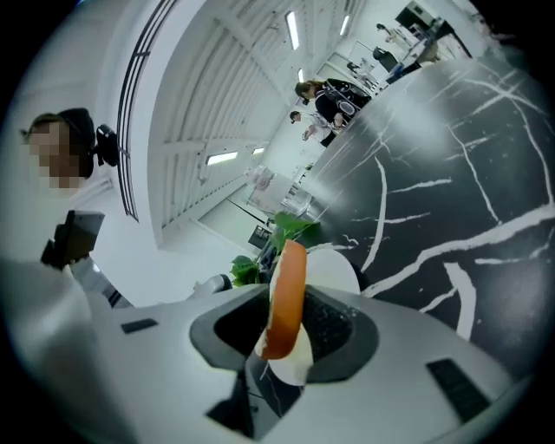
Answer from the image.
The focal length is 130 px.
[INFO] the spot at (340, 245) camera range (inches): 6
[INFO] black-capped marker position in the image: no black-capped marker in this image
[INFO] the plate depth (inches): 5
